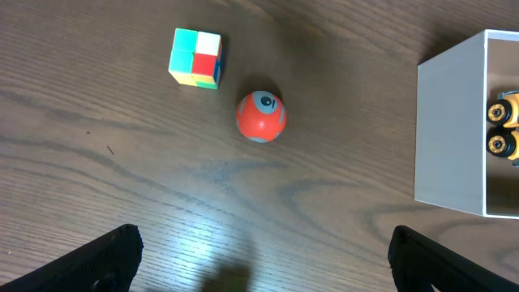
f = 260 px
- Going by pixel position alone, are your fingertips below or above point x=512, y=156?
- below
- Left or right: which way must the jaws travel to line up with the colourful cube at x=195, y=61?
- left
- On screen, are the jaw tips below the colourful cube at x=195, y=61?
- yep
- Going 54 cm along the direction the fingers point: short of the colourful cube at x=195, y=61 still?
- nope
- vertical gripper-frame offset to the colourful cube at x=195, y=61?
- up: 2.9 cm
